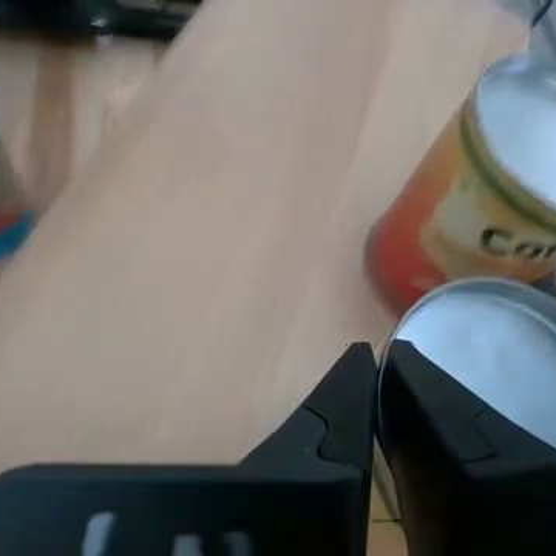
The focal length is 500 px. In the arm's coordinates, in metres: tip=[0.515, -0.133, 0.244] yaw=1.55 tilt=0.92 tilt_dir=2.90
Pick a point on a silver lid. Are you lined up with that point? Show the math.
Silver lid: pixel (499, 334)
Where the gripper would land if lowered vertically: (282, 455)
Error right in the picture ≈ 0.029 m
Error up in the picture ≈ 0.009 m
Picture right, in the arm's axes = (cos(yaw), sin(yaw)) = (cos(1.55), sin(1.55)) = (0.021, 1.000)
Picture up, in the arm's axes = (-sin(yaw), cos(yaw)) = (-1.000, 0.021)
Move = error right × picture right + error up × picture up = 0.029 × (0.021, 1.000) + 0.009 × (-1.000, 0.021) = (-0.008, 0.029) m
Goal = tip + move = (0.515, -0.133) + (-0.008, 0.029) = (0.507, -0.104) m
Distance to move = √((-0.008)² + 0.029²) = 0.030 m
Lined up (within 0.02 m)? 0.030 ≥ 0.02, so no
